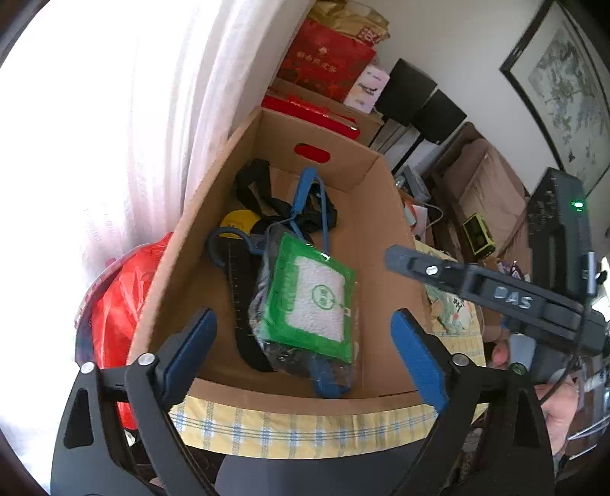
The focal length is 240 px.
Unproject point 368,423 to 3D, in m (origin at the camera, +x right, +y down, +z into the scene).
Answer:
(0.081, 0.220, 0.221)

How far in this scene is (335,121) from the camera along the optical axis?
568mm

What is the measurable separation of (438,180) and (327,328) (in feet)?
3.61

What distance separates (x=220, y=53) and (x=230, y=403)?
32.8cm

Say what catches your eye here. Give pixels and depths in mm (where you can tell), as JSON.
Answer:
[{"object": "open cardboard box", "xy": [366, 237], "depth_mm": 360}, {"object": "yellow disc", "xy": [236, 221]}, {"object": "blue hanger", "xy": [305, 190]}, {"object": "red plastic bag", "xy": [114, 306], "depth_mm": 273}]

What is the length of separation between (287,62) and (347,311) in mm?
646

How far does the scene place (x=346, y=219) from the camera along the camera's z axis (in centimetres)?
41.6

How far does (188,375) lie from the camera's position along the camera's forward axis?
74 mm

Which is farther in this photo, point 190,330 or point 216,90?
point 216,90

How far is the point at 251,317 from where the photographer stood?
8.92 inches

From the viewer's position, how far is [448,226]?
853 millimetres

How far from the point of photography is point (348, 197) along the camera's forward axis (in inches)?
18.11

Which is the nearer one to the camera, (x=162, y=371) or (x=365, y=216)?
(x=162, y=371)

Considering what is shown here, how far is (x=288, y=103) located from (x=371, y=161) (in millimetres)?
298

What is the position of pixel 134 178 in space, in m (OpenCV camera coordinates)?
(-0.267, -0.105, 0.290)

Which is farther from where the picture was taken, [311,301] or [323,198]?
[323,198]

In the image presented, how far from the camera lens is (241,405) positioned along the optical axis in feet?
0.37

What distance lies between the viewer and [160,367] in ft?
0.21
